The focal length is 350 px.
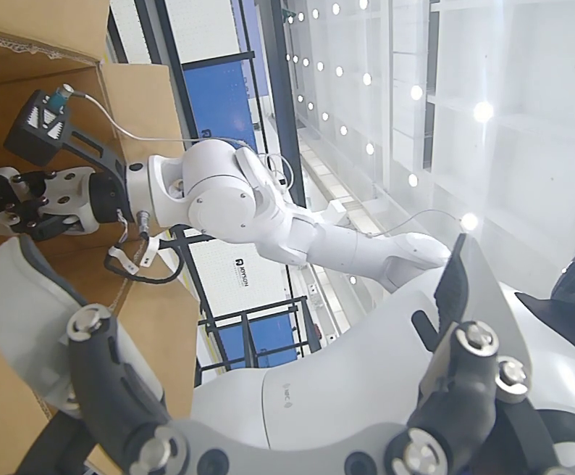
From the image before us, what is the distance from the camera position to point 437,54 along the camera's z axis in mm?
5654

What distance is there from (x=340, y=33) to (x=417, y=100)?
268.4cm

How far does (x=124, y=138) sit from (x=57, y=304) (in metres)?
0.402

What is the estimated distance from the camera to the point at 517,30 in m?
4.237

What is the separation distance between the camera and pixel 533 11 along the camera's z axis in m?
4.040

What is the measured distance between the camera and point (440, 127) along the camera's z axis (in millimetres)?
5973

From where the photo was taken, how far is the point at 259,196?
400 millimetres

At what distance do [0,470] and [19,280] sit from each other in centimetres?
11.1

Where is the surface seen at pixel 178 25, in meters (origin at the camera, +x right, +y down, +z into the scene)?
(-0.842, -1.637, 2.563)

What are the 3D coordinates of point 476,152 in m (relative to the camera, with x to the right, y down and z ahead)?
(3.049, -1.361, 5.453)

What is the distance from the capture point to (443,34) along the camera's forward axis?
5410 mm

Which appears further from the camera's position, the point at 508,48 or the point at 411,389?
the point at 508,48

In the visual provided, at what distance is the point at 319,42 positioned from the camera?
26.187ft

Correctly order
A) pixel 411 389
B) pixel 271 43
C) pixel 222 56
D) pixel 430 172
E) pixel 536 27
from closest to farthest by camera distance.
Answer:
pixel 411 389 < pixel 271 43 < pixel 222 56 < pixel 536 27 < pixel 430 172

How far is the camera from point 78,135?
0.313 m

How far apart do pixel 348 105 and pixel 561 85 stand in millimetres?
4481

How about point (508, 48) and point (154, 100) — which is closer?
point (154, 100)

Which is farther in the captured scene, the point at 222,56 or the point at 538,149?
the point at 538,149

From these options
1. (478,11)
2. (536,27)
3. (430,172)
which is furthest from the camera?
(430,172)

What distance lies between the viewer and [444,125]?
5.901 meters

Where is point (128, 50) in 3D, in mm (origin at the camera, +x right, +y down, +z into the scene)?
(-1301, -1526, 2717)

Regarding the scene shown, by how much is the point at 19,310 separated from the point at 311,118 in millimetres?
9196

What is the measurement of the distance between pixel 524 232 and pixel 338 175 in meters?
4.464
